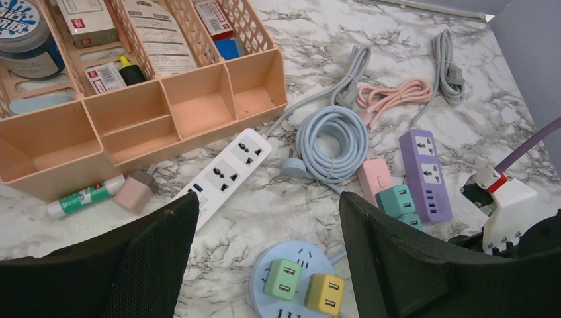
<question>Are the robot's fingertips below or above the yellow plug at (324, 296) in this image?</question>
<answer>Above</answer>
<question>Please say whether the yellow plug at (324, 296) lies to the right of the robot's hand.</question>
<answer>Yes</answer>
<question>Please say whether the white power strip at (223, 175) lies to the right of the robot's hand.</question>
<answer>No</answer>
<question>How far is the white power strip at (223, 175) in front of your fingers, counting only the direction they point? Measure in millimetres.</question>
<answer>142</answer>
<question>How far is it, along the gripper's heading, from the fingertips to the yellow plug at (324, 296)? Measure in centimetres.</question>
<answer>0.5</answer>
